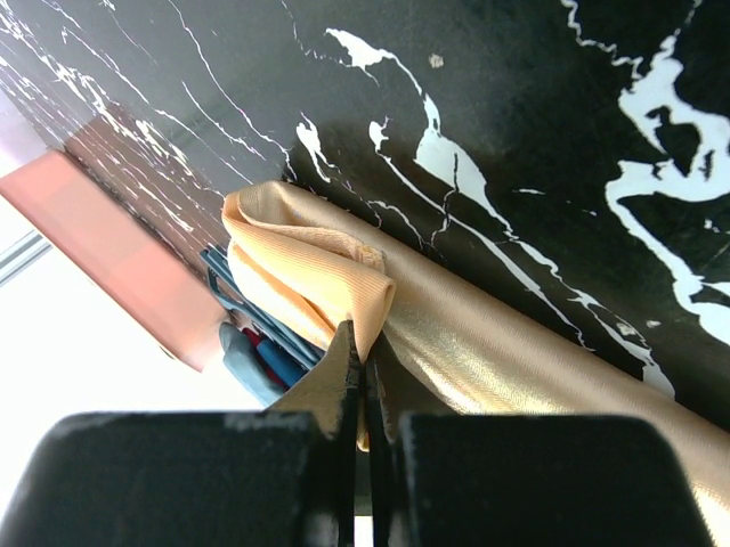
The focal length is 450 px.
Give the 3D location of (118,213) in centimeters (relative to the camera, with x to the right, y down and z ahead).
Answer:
(-29.5, -7.6, 52.0)

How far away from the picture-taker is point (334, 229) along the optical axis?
0.138m

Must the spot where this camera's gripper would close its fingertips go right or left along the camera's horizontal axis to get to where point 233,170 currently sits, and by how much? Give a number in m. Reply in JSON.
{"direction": "left", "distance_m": 0.055}

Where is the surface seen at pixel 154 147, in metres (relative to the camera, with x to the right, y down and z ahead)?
(-0.119, -0.073, 0.246)

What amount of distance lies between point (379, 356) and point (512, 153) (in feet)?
0.192

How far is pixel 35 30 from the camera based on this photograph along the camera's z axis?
234 mm

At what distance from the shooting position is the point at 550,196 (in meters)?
0.082

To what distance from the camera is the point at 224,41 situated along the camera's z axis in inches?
4.66

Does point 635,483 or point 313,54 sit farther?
point 313,54

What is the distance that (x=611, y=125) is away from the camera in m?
0.065

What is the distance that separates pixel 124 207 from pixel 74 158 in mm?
82

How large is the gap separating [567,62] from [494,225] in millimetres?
41

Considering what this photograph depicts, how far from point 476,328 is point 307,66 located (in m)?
0.076

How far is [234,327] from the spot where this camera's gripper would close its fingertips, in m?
0.423

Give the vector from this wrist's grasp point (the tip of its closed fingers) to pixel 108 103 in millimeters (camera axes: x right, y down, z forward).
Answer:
(-141, -115, 93)

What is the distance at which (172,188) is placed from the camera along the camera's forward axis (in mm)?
289

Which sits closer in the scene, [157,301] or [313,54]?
[313,54]

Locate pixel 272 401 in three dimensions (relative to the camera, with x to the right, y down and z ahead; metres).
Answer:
(-0.113, 0.143, 0.516)

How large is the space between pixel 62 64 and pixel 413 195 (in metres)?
0.250

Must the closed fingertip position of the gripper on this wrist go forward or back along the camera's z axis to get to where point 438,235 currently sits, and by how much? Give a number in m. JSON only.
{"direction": "back", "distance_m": 0.032}

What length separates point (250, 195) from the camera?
15.4cm

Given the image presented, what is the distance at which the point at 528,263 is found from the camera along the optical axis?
101 mm

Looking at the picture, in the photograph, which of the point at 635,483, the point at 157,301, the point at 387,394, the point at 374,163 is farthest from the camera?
the point at 157,301

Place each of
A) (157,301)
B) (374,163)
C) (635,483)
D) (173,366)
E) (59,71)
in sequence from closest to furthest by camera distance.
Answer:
1. (635,483)
2. (374,163)
3. (59,71)
4. (157,301)
5. (173,366)

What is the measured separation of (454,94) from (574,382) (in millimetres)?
71

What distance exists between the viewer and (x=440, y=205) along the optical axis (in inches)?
4.22

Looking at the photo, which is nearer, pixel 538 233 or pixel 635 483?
pixel 635 483
